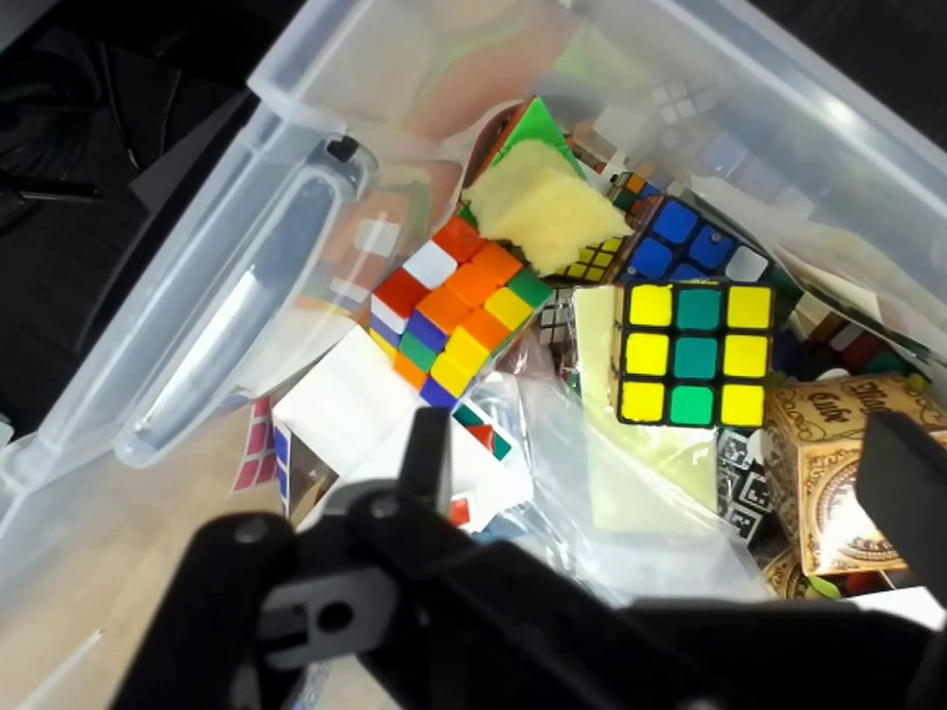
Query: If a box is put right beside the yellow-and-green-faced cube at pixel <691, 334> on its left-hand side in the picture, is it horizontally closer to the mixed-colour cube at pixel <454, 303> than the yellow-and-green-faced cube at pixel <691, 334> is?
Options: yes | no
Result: yes
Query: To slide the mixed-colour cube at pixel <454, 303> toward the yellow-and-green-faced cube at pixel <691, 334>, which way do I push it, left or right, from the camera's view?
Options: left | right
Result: right
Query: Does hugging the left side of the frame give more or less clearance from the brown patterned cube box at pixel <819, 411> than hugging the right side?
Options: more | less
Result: more
